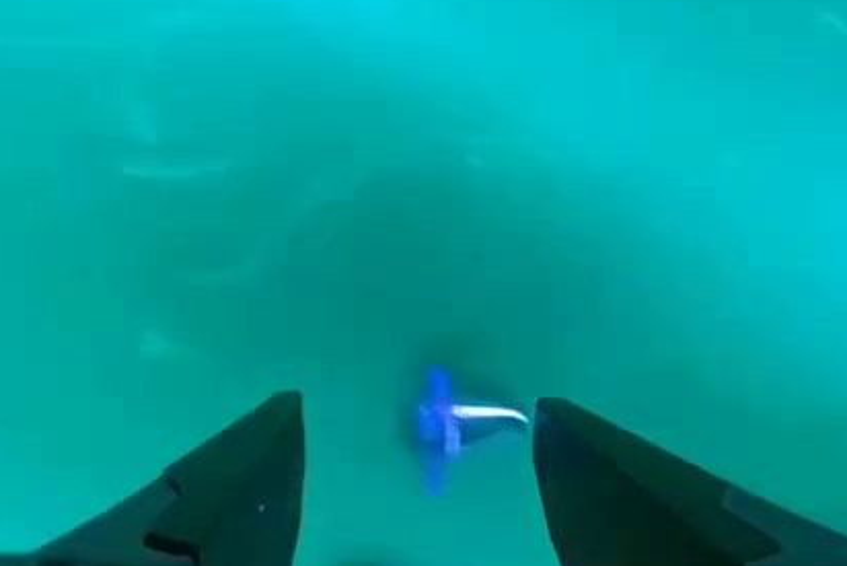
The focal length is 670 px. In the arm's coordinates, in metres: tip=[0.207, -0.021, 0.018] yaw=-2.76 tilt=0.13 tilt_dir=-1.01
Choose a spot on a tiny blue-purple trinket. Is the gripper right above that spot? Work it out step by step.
Tiny blue-purple trinket: pixel (438, 427)
Going straight down, the gripper lands at: (419, 386)
Offset right in the picture ≈ 0.004 m
Offset up in the picture ≈ -0.008 m
Picture right, in the arm's axes = (cos(yaw), sin(yaw)) = (cos(-2.76), sin(-2.76)) = (-0.928, -0.372)
Picture up, in the arm's axes = (-sin(yaw), cos(yaw)) = (0.372, -0.928)
Move = offset right × picture right + offset up × picture up = 0.004 × (-0.928, -0.372) + (-0.008) × (0.372, -0.928) = (-0.007, 0.006) m
Goal = tip + move = (0.207, -0.021) + (-0.007, 0.006) = (0.200, -0.015) m
Distance to move = √((-0.007)² + 0.006²) = 0.009 m
Lined up (within 0.02 m)? 0.009 < 0.02, so yes
